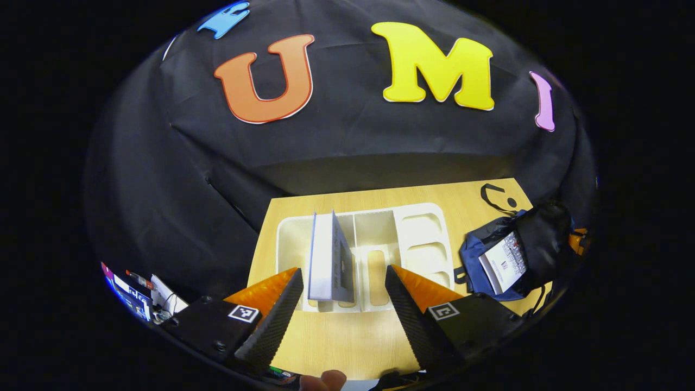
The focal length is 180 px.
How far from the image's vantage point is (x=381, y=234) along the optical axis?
417 millimetres

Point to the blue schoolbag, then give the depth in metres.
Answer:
[474, 260], 0.354 metres

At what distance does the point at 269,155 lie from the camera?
512mm

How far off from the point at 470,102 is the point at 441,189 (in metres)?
0.378

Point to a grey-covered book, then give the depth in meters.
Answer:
(328, 260), 0.225 meters

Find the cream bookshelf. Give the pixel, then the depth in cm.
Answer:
(418, 211), 32.0 cm

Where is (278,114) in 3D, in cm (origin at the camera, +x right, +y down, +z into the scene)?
(-18.7, -26.2, 39.9)

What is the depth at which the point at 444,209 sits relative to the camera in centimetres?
52.3

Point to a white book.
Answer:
[505,262]

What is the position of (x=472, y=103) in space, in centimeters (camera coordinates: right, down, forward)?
(35.2, -29.9, 31.6)

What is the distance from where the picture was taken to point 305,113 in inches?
15.84

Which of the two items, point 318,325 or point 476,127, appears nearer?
point 318,325

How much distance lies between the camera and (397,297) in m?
0.105

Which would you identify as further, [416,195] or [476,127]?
[416,195]

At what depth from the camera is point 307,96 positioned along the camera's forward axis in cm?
36.3

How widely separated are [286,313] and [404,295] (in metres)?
0.081

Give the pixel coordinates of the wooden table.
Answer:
(348, 336)

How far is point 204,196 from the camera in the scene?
0.556 meters

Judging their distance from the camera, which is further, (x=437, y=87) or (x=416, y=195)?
(x=416, y=195)

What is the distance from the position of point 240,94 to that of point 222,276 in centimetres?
96.7

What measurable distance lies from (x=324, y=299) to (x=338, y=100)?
466 millimetres

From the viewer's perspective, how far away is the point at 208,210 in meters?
0.583
